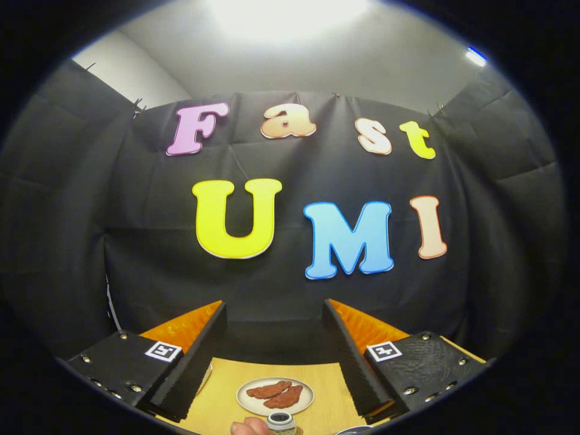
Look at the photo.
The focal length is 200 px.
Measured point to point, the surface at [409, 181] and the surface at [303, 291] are 0.663 m apart.
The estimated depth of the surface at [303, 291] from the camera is 0.610 m.
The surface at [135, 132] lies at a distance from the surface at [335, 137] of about 1.002 m.
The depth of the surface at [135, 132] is 0.706 m.
